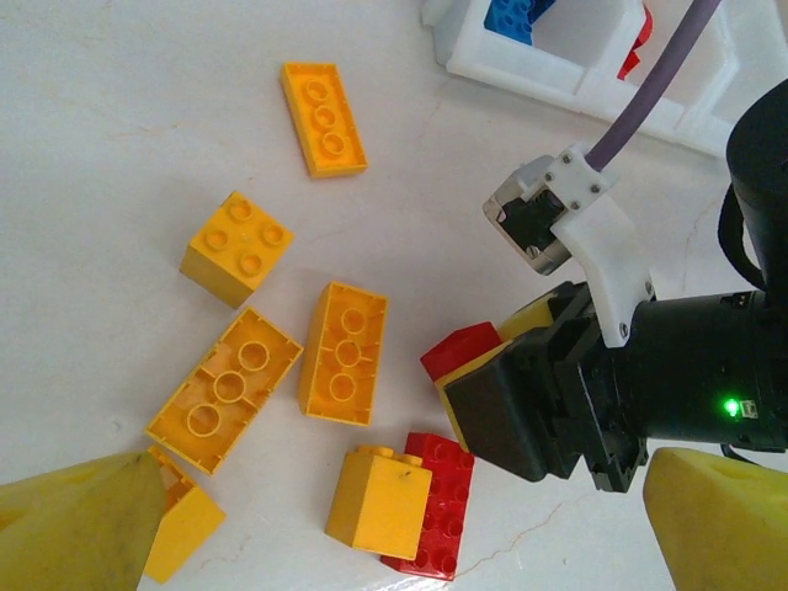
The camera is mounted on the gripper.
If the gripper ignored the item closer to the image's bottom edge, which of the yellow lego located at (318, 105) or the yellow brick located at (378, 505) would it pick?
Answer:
The yellow lego.
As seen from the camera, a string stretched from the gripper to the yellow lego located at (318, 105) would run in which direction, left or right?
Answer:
Left.
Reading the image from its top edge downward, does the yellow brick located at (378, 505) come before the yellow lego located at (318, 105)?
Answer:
No.
